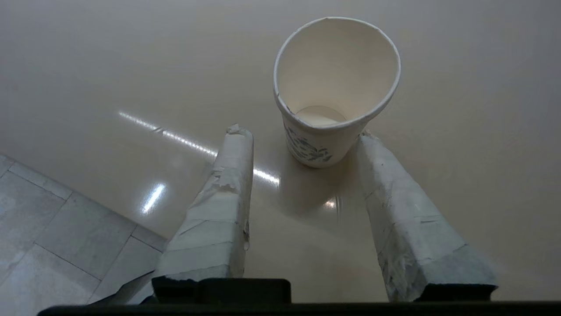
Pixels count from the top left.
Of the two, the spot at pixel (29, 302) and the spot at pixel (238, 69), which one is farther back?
spot at pixel (29, 302)
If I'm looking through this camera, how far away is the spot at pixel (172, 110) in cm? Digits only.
25.7
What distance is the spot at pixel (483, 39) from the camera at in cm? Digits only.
28.1
